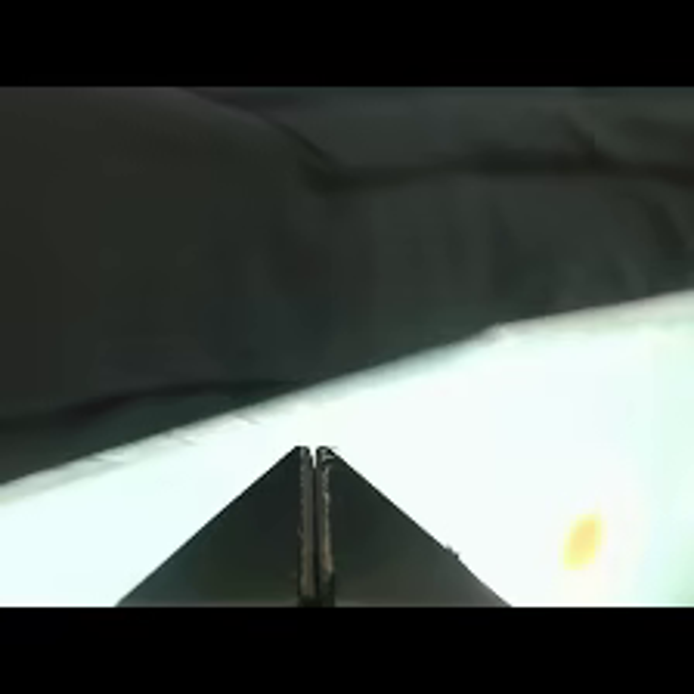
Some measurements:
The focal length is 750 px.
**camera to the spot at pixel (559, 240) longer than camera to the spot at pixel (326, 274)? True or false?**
true

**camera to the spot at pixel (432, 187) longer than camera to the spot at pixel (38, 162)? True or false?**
true

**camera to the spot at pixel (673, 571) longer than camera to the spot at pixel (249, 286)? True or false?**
true

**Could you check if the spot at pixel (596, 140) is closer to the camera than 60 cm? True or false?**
true

